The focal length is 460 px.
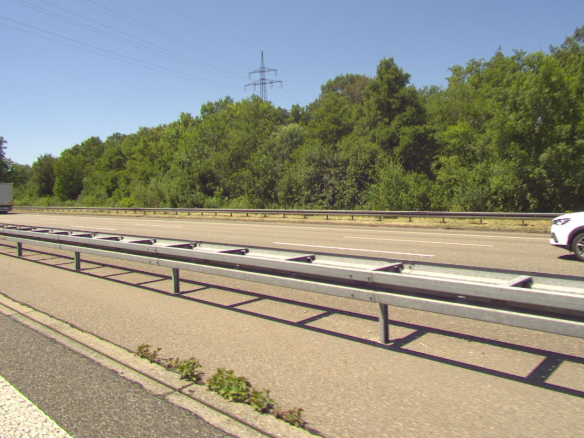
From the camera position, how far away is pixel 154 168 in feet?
177

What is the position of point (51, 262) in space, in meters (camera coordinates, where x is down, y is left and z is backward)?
(1.04, 5.91, -11.83)

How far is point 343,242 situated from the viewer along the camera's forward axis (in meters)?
16.0

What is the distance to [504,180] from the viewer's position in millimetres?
24083

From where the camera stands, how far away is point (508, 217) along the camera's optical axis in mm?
20687

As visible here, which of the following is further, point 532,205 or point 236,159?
point 236,159

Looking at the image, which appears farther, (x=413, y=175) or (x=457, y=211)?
(x=413, y=175)

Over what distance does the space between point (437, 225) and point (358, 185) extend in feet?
30.5

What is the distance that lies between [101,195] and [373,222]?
4661cm

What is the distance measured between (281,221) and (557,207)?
1655 centimetres

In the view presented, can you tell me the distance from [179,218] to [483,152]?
25.6 m

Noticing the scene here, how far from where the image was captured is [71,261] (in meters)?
11.7

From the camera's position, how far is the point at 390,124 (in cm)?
3436

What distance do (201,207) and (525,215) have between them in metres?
30.9

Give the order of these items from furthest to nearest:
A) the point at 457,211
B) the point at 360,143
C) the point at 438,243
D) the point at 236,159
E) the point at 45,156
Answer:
the point at 45,156 > the point at 236,159 > the point at 360,143 > the point at 457,211 > the point at 438,243

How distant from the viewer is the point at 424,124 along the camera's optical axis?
1319 inches

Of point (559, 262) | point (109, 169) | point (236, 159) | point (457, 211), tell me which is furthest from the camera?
point (109, 169)

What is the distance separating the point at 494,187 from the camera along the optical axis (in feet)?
77.3

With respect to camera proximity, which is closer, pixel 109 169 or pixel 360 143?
pixel 360 143

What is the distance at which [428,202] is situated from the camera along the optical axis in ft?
90.1

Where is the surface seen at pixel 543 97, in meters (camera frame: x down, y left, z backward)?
(-5.80, -12.42, -21.70)

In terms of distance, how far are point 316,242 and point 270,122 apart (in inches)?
1326

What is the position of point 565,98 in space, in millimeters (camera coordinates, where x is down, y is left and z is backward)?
(-5750, -13470, -21523)
